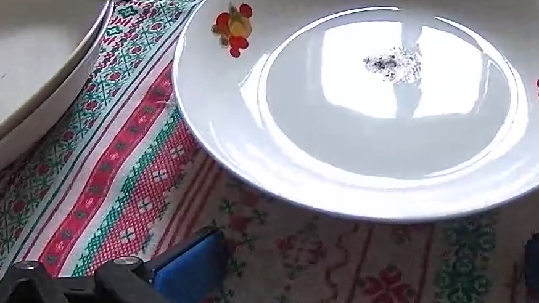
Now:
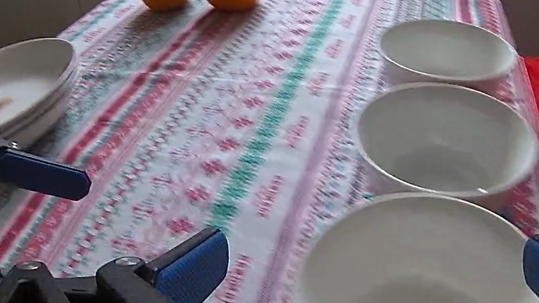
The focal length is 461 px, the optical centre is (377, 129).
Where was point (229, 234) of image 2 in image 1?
out of view
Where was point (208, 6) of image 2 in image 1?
out of view
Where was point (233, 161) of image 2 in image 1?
hidden
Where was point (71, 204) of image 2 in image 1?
hidden
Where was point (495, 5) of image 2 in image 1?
out of view
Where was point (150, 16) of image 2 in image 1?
out of view
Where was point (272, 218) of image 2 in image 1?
out of view
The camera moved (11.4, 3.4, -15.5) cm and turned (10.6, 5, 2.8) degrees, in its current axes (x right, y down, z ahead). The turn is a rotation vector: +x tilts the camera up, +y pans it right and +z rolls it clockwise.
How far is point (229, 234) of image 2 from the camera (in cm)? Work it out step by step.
Same point in image 1: out of view, so can't triangulate
Depth by eye ≈ 26.4 cm
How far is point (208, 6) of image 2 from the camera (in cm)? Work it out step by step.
Same point in image 1: out of view, so can't triangulate
Depth by eye ≈ 54.7 cm
